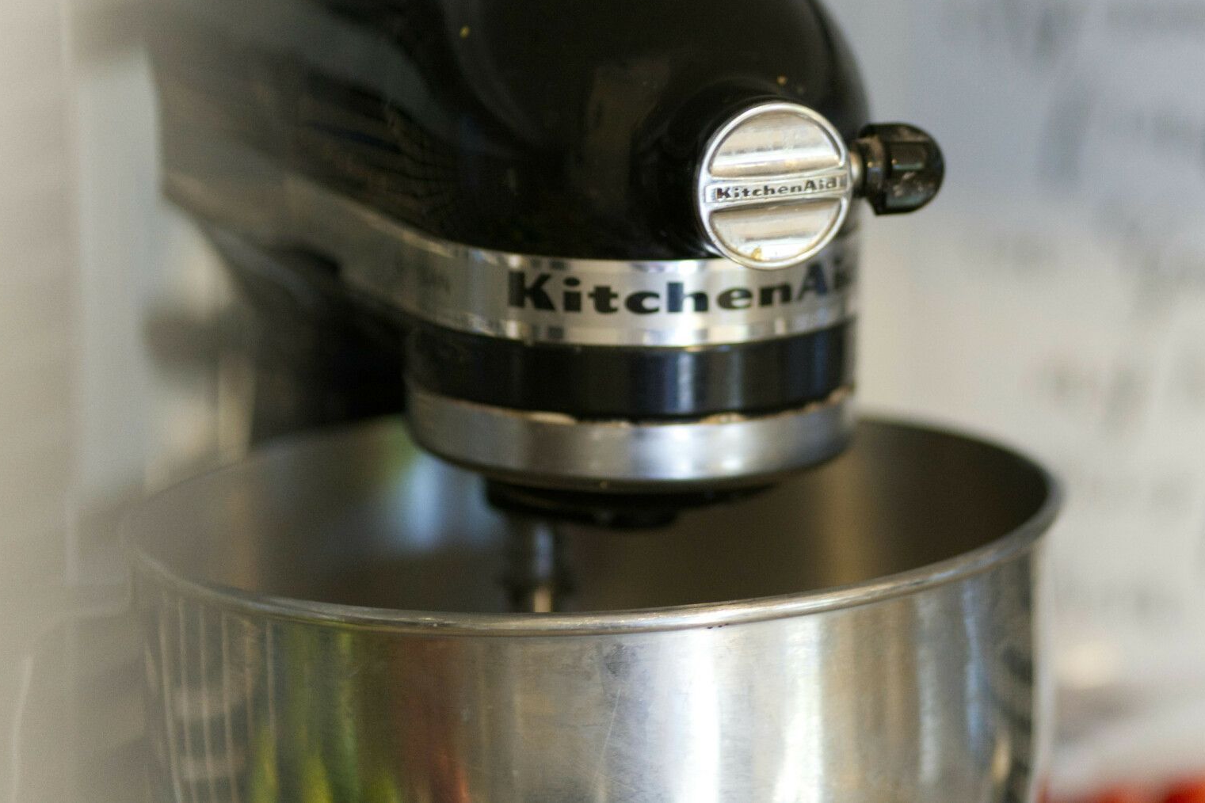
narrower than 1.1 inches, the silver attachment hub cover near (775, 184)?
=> No.
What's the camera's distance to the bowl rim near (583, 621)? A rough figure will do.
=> 21 inches.
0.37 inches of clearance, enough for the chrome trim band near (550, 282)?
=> No.
